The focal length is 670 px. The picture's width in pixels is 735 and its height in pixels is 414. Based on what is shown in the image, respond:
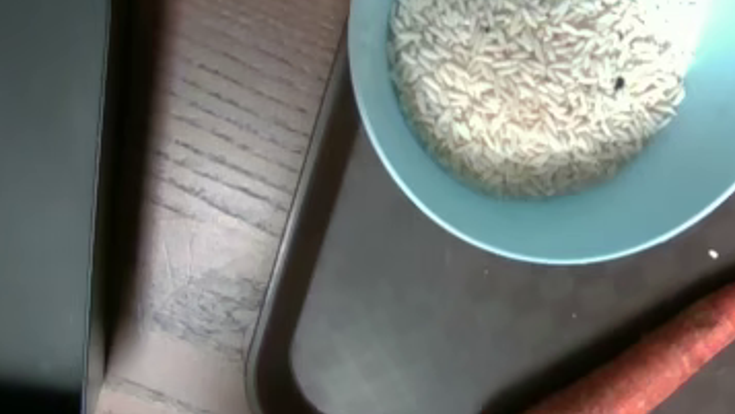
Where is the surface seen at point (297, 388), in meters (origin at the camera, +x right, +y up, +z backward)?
(-0.026, -0.069, -0.251)

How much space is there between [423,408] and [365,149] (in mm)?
105

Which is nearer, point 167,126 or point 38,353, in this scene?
point 167,126

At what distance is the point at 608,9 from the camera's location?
0.20 meters

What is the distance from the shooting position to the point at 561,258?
0.610ft

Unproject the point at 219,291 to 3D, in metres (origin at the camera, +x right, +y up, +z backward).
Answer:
(-0.052, -0.030, -0.241)

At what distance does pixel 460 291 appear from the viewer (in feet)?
0.78

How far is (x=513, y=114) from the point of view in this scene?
196 mm

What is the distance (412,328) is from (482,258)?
0.121 ft

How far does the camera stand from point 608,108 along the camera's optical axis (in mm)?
202

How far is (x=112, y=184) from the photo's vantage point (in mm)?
227

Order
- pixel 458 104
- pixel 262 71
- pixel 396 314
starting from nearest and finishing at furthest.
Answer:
1. pixel 458 104
2. pixel 262 71
3. pixel 396 314

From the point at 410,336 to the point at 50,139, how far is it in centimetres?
13.7

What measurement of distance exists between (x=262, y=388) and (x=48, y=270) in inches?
3.26

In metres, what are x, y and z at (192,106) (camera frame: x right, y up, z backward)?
(-0.055, 0.031, -0.219)

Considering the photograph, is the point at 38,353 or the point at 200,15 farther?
the point at 38,353

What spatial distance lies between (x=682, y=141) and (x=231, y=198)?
146 mm

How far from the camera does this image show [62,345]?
24.3cm

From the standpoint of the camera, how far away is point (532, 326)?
0.801 ft

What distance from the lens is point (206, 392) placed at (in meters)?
0.26

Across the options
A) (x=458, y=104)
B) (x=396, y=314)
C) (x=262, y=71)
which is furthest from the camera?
(x=396, y=314)

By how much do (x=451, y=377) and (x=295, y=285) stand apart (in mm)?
70

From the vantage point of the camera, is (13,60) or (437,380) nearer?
(13,60)
